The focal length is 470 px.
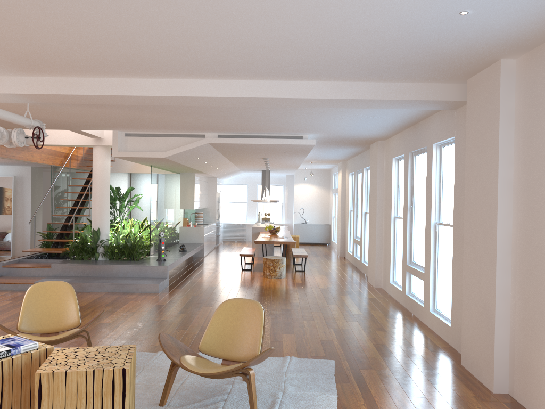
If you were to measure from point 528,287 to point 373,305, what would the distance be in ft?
12.0

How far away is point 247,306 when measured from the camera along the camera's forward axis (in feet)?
13.2

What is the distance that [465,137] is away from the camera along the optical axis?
4.63m

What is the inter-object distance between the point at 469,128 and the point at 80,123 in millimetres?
5530

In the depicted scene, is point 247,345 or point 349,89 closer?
point 247,345

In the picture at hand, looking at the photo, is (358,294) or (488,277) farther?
(358,294)

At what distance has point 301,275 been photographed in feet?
32.7

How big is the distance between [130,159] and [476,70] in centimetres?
608

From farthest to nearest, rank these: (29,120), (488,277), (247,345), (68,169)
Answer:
(68,169) > (29,120) > (488,277) > (247,345)

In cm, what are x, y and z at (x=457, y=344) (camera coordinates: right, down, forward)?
(199, 150, 506)

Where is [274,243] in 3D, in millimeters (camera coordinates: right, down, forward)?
(51, 835, 10074)

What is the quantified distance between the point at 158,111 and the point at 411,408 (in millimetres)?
4495

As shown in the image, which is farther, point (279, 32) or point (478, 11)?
point (279, 32)

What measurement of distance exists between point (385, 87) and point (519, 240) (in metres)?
1.95

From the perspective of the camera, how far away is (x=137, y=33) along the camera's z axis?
3.46m

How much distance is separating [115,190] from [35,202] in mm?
2288

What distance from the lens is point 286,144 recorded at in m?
7.96

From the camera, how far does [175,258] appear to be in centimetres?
952

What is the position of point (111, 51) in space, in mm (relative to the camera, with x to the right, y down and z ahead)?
(-1332, -1266, 3905)

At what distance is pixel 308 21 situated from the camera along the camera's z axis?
10.4 feet

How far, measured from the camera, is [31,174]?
12.3 meters

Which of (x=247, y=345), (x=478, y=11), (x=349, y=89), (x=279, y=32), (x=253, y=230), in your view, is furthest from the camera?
(x=253, y=230)

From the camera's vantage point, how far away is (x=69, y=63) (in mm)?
4290
